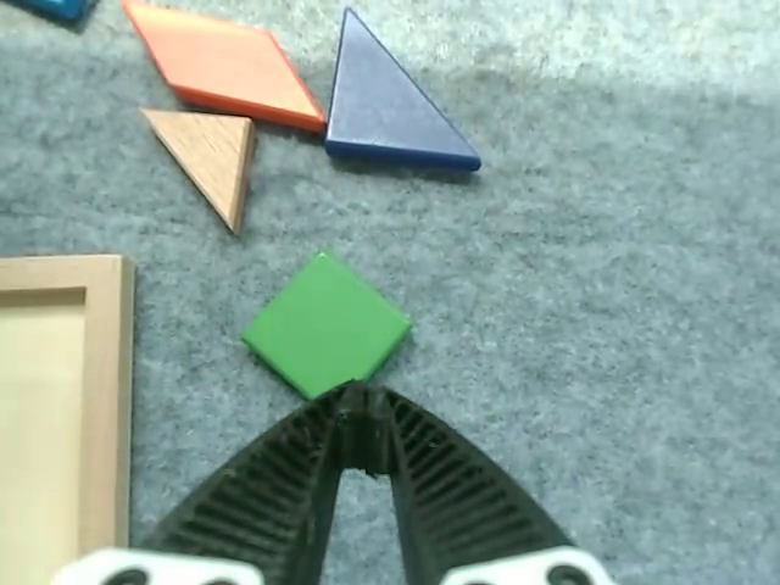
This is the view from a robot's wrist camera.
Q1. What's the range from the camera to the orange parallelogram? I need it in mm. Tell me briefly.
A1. Maybe 170 millimeters.

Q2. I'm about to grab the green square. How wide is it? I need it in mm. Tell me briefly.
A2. Just about 36 millimeters.

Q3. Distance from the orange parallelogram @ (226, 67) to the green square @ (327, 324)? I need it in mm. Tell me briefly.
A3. My estimate is 86 millimeters.

